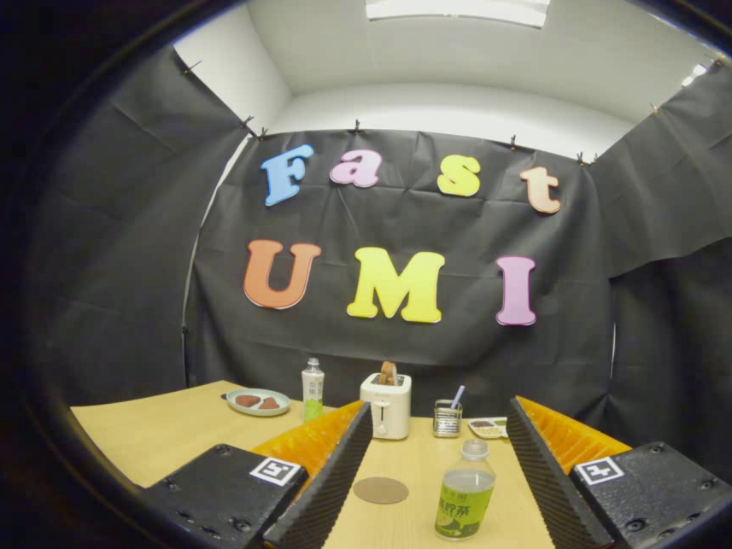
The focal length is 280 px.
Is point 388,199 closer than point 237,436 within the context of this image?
No

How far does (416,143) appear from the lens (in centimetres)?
112.6

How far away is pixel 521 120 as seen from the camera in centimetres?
111.0

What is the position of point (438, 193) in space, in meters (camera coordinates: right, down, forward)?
(0.274, -0.379, 1.038)

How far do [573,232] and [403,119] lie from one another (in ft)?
3.479

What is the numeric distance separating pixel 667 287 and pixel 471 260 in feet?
2.392

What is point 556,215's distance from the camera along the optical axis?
908 millimetres

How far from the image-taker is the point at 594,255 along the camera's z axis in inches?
31.82

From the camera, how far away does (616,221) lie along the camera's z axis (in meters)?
0.733

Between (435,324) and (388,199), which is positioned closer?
(435,324)

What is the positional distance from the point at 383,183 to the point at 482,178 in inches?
16.49

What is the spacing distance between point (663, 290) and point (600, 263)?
1.090ft

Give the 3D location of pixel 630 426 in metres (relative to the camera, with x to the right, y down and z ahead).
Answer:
(0.863, 0.617, 0.453)

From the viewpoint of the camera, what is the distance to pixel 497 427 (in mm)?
583

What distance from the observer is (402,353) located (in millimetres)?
896

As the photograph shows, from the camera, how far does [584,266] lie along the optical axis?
81.5 cm

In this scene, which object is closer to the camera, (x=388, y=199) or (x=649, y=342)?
(x=649, y=342)

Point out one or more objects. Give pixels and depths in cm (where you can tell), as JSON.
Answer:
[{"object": "round brown coaster", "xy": [379, 489], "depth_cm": 33.7}, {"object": "small dish", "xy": [488, 429], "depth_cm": 58.2}, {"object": "wooden table", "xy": [170, 431]}, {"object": "plate", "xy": [257, 402], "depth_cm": 72.4}, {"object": "white toaster", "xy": [385, 405], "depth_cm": 59.4}, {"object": "clear glass cup", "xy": [448, 417]}]
